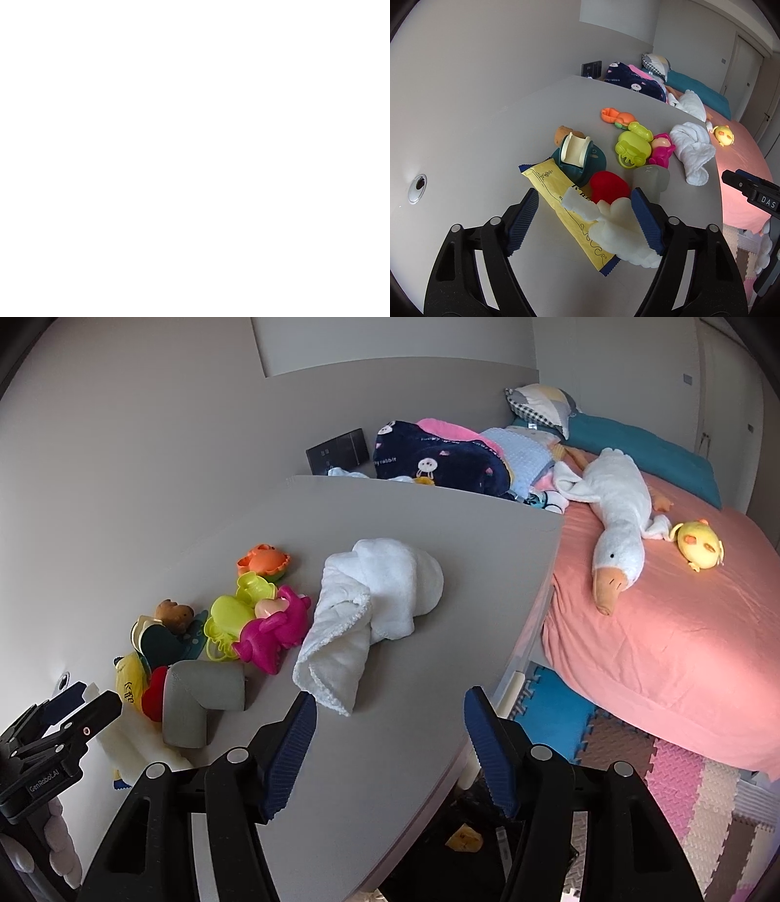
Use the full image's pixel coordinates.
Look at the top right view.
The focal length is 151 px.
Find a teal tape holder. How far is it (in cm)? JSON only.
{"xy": [578, 156], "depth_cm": 16.7}
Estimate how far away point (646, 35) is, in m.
1.334
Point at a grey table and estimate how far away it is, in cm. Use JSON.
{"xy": [487, 151], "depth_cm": 20.9}
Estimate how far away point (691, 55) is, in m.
1.754
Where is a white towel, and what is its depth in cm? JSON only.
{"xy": [692, 149], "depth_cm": 20.1}
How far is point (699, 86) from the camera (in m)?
1.353
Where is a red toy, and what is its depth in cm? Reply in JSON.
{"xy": [610, 188], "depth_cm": 15.9}
